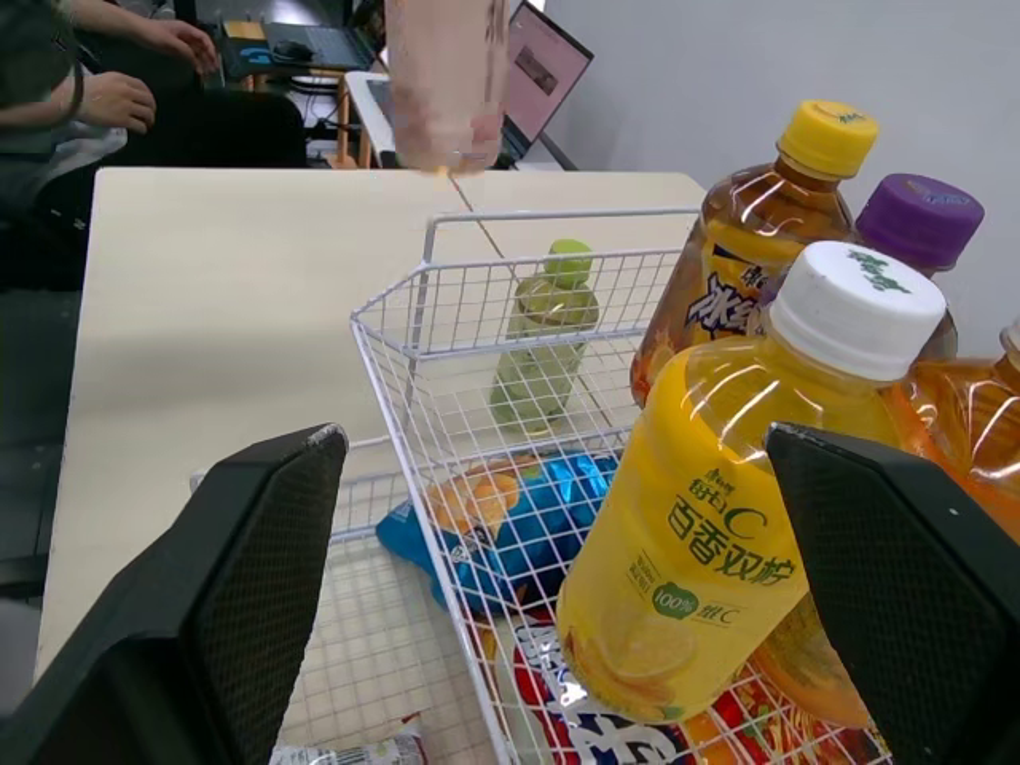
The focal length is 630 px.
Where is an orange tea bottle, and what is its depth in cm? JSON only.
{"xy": [762, 214], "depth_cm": 25.6}
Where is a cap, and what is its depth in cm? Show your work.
Location: (855, 309)
Edges: (788, 275), (922, 345)
Span in pixels = √((922 − 788)² + (345 − 275)²) = 151 px
Actual span ≈ 3.1 cm
Distance = focal length × actual span / span in pixels = 630 × 3.1 / 151 = 12.9 cm
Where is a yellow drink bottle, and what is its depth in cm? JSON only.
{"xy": [689, 569], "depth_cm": 16.5}
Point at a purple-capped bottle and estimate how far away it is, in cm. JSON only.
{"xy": [918, 219], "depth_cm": 19.3}
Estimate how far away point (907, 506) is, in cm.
7.0
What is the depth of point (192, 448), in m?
0.429
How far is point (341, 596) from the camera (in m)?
0.374
